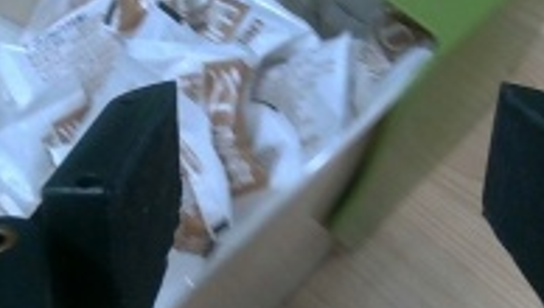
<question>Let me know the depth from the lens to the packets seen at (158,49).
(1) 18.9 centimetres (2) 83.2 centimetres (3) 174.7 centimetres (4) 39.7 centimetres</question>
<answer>(1)</answer>
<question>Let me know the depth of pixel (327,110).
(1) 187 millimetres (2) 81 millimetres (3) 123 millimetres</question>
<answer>(1)</answer>
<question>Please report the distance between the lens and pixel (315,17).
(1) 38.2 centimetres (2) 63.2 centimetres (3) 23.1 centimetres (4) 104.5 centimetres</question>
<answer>(3)</answer>
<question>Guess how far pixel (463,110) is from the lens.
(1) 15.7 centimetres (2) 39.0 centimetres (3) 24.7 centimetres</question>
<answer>(3)</answer>
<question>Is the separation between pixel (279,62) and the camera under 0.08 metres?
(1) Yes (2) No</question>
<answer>(2)</answer>
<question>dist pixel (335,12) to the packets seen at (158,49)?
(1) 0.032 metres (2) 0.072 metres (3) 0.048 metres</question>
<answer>(2)</answer>
